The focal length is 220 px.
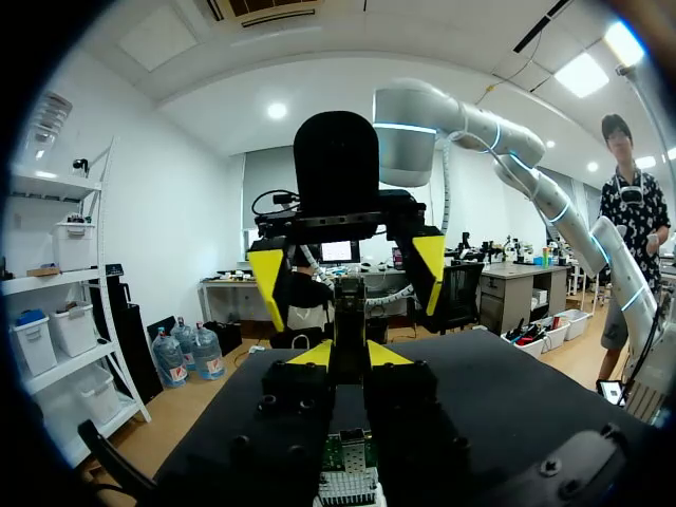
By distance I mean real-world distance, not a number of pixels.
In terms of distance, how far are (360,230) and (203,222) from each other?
2.944 metres

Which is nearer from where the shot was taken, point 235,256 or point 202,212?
point 202,212

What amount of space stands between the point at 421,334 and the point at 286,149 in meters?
3.162

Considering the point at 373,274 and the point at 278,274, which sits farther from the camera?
the point at 373,274

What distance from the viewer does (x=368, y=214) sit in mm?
172

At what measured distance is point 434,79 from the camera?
1.447 metres

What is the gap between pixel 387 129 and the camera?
0.271 m

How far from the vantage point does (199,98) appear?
1.348 m

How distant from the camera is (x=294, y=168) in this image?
303.1 centimetres

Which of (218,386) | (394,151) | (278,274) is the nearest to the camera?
(278,274)

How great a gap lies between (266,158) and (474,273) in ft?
10.410

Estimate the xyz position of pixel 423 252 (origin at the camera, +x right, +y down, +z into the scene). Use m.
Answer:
(0.045, -0.003, 0.130)

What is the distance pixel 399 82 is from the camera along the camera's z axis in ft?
0.761

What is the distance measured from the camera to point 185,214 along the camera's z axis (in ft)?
6.714

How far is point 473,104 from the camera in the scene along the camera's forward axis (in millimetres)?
1704

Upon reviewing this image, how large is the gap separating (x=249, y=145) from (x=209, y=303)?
2.287 m

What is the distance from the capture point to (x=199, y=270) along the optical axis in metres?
2.311

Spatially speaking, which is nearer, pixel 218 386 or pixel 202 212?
pixel 218 386

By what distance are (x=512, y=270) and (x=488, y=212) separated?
1.530 m

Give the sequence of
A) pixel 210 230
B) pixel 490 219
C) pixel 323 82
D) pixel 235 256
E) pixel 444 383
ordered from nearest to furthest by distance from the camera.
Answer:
pixel 444 383 < pixel 323 82 < pixel 210 230 < pixel 490 219 < pixel 235 256

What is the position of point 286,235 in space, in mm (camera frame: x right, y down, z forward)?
(-49, -18, 171)

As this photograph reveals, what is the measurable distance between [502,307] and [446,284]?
566 millimetres

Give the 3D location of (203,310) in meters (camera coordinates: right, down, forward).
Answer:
(-1.836, 0.655, 2.327)
